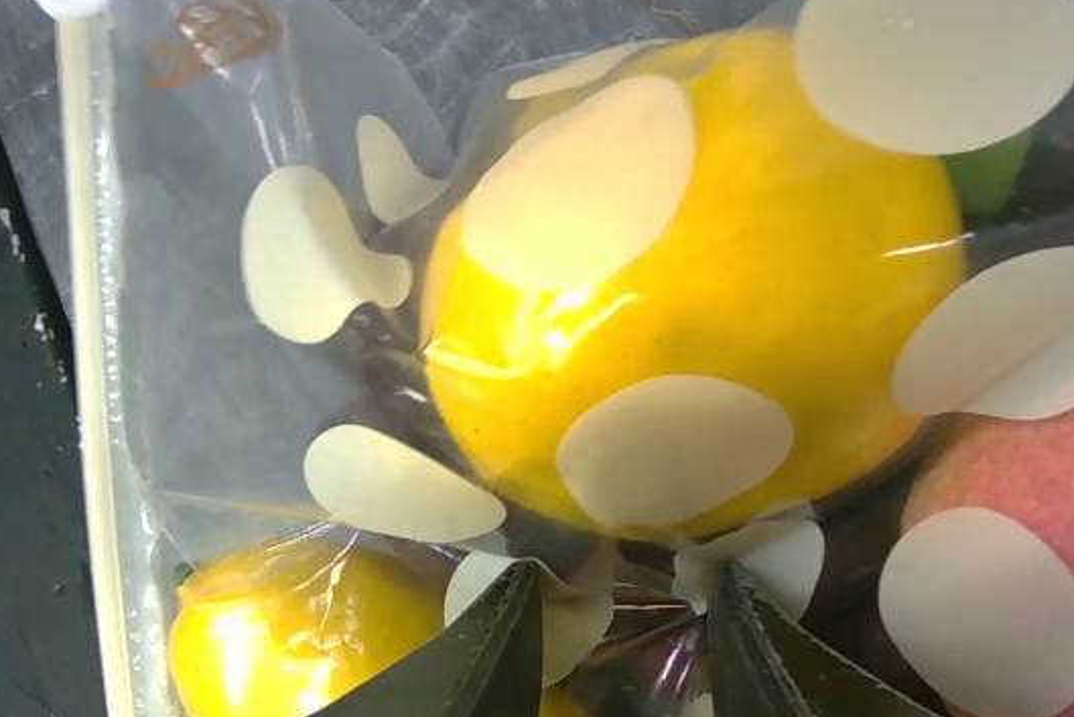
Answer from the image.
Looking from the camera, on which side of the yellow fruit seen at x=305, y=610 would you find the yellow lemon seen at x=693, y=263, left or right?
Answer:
right
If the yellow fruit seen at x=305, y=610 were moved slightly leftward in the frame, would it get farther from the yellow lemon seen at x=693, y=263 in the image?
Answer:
yes
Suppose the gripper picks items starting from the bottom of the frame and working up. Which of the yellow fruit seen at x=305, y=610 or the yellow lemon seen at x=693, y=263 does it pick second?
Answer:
the yellow lemon
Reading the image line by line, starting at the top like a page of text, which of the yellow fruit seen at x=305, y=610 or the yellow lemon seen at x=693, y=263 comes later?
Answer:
the yellow fruit
